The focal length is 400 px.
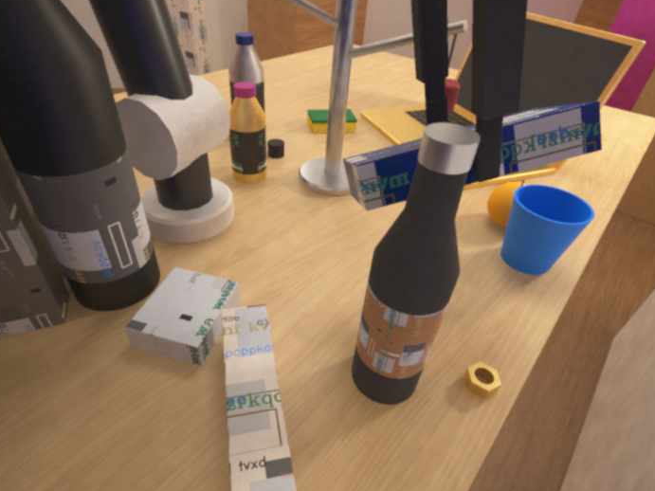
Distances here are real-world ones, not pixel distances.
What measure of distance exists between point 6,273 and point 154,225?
16.7 centimetres

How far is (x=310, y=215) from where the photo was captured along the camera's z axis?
1.824ft

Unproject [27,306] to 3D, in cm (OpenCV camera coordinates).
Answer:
(-27.6, 5.6, 35.3)

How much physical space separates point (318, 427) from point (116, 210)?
25.4cm

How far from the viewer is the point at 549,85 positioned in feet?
2.337

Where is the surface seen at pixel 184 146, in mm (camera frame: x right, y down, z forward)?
(-151, -104, 411)

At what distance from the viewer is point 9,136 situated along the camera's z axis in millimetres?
281

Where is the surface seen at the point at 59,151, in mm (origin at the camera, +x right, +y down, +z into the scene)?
(-202, -71, 290)

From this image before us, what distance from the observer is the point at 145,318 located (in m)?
0.358

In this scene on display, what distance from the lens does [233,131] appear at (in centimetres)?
56.4

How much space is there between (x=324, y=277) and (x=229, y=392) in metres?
0.197

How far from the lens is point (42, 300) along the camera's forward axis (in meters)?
0.356

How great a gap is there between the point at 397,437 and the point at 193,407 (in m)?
0.169

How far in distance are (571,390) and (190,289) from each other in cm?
114.5

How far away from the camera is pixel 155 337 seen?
1.135 ft

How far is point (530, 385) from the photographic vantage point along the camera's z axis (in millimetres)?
1123

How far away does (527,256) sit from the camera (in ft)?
1.557

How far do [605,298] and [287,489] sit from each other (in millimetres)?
1541
